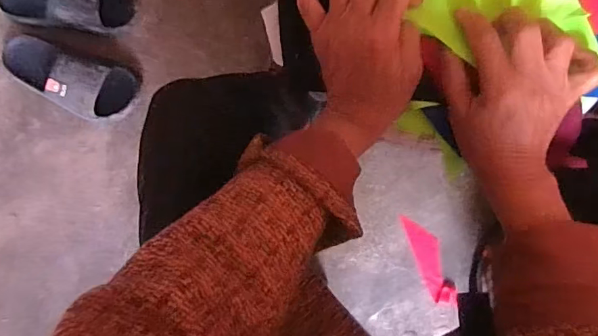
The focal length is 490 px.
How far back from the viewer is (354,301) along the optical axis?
2.639 ft

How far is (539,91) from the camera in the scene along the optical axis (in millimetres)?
341

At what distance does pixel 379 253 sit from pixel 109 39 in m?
0.603

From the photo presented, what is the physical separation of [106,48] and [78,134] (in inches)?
6.72

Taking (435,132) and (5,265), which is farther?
(5,265)

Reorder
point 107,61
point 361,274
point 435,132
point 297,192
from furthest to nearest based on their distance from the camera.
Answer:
point 107,61
point 361,274
point 435,132
point 297,192

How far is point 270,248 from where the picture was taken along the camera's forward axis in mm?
329

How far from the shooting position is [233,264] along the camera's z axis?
0.320 m

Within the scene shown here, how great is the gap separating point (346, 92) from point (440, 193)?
47.8 cm

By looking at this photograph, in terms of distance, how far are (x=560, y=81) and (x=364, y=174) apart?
473 millimetres

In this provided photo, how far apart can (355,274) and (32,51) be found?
27.63 inches

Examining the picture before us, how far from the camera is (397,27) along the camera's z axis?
0.350m

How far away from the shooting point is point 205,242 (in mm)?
319

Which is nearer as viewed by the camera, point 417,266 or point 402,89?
point 402,89

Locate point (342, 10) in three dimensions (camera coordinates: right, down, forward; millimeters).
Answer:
(33, -118, 364)

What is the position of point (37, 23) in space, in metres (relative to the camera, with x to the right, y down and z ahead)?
(-0.465, -0.259, 0.906)

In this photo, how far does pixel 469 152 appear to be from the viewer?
1.242 feet

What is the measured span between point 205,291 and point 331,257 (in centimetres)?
53.1

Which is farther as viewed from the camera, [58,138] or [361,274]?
[58,138]

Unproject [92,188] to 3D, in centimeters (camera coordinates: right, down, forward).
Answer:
(-38.3, 3.8, 94.7)

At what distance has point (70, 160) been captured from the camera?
0.942 meters

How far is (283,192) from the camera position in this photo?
0.346 meters

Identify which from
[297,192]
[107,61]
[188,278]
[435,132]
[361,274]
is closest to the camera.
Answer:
[188,278]
